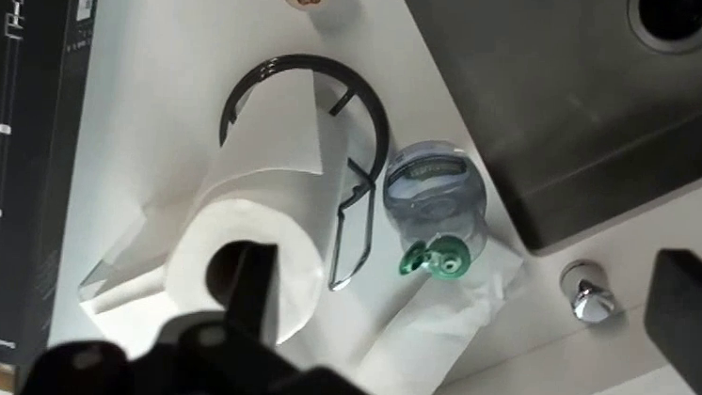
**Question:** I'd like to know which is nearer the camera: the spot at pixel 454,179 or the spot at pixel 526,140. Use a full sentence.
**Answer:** Weighing the spot at pixel 454,179 against the spot at pixel 526,140 for camera distance, the nearer is the spot at pixel 454,179.

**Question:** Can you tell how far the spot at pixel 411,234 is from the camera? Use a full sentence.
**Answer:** The scene depth at the spot at pixel 411,234 is 54.6 centimeters.

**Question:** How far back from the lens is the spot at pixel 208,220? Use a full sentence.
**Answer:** The depth of the spot at pixel 208,220 is 35.8 centimeters.

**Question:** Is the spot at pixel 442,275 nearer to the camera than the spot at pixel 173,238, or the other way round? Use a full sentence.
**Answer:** When the spot at pixel 173,238 and the spot at pixel 442,275 are compared by distance to the camera, the closer is the spot at pixel 442,275.

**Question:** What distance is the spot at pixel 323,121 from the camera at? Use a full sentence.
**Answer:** The spot at pixel 323,121 appears at a camera distance of 54.2 centimeters.

